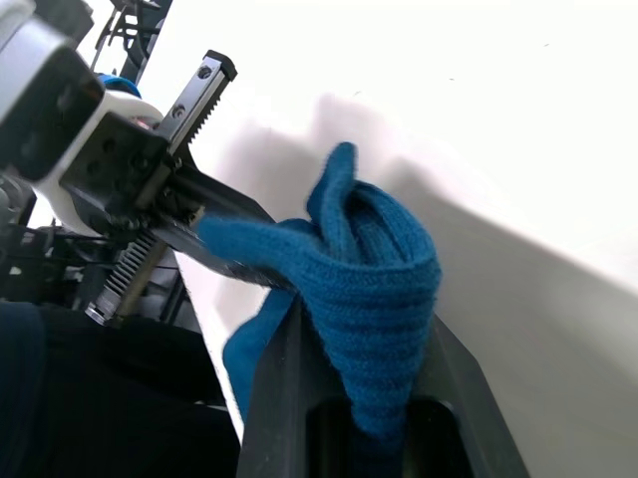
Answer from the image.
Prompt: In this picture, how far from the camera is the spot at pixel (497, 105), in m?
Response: Approx. 0.133 m

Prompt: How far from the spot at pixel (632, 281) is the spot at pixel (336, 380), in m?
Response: Approx. 0.079 m

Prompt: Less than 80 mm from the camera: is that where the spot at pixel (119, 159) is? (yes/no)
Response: No

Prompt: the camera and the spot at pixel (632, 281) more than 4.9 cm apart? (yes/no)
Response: Yes

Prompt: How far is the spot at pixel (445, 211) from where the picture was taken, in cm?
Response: Approx. 13.3 cm

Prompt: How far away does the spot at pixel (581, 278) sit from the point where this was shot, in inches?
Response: Approx. 3.8 in

